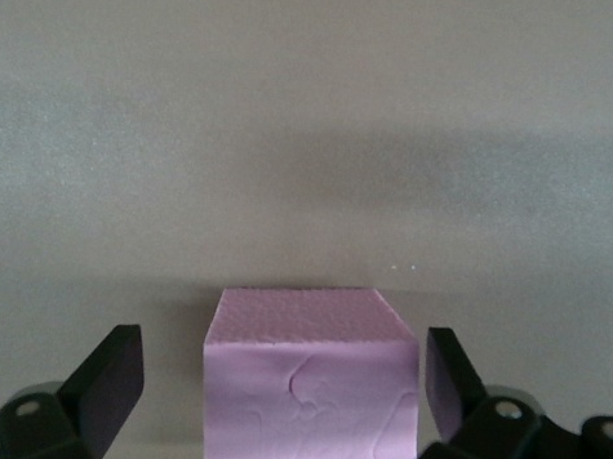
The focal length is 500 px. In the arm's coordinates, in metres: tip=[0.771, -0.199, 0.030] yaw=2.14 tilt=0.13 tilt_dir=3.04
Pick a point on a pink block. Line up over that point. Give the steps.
Pink block: at (312, 368)
Spot straight below the gripper: (283, 356)
Offset right in the picture ≈ 0.007 m
Offset up in the picture ≈ 0.006 m, after correcting for the viewing angle (in raw pixels, the point is below the landing spot)
Picture right, in the arm's axes = (cos(yaw), sin(yaw)) = (cos(2.14), sin(2.14)) = (-0.539, 0.842)
Picture up, in the arm's axes = (-sin(yaw), cos(yaw)) = (-0.842, -0.539)
Move = offset right × picture right + offset up × picture up = 0.007 × (-0.539, 0.842) + 0.006 × (-0.842, -0.539) = (-0.009, 0.003) m
Goal = tip + move = (0.771, -0.199) + (-0.009, 0.003) = (0.762, -0.196) m
Distance to move = √((-0.009)² + 0.003²) = 0.009 m
Lined up before the move (within 0.02 m)? 0.009 < 0.02, so yes
